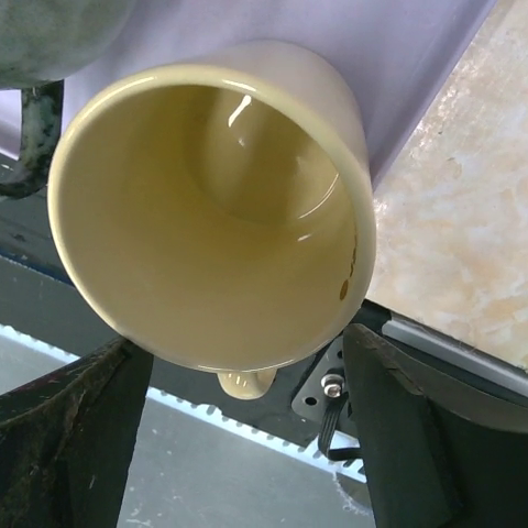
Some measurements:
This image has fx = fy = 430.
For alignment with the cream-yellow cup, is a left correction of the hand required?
yes
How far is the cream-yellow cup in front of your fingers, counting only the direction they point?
about 5 cm
